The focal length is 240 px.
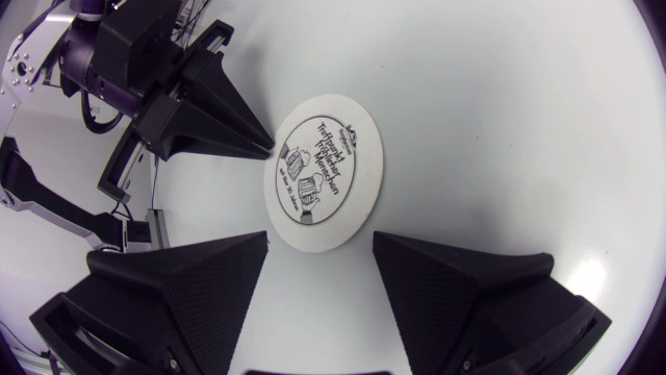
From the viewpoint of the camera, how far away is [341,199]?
13.1 centimetres

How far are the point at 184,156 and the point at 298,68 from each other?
0.290 meters

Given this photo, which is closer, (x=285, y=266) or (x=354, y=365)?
(x=354, y=365)

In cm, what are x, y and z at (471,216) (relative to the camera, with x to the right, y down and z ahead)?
(6.2, 1.7, 8.5)

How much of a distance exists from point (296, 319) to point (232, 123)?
147mm

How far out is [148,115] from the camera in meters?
0.114

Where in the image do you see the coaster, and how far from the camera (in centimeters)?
(323, 172), 14.3 centimeters

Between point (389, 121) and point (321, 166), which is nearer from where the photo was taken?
point (389, 121)

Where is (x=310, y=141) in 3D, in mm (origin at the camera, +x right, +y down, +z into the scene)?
(-9, -22, 153)

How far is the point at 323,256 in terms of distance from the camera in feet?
0.444

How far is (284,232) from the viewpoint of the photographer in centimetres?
16.0

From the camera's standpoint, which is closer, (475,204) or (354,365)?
(475,204)

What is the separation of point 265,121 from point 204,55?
76 mm

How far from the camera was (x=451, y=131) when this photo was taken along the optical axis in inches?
3.75

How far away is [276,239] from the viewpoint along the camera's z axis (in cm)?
16.5

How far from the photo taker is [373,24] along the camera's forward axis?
0.130 metres

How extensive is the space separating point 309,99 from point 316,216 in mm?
80

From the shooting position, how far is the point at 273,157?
0.177 metres
